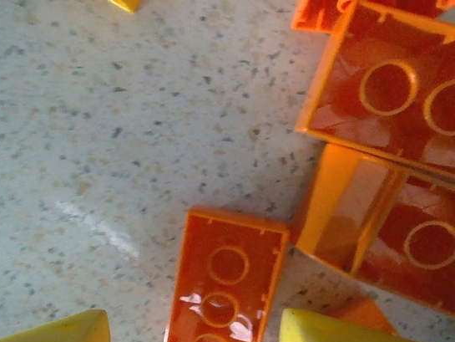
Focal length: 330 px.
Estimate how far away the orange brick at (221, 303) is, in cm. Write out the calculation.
True span ≈ 3.1 cm
Opposite edges: (174, 295), (269, 312)
Span in pixels = √((269 − 174)² + (312 − 295)²) = 97 px
Depth = focal length × true span ÷ span in pixels = 330 × 3.1 ÷ 97 = 10.5 cm
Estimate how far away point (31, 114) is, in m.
0.118
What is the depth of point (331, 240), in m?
0.090
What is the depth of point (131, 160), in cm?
11.5
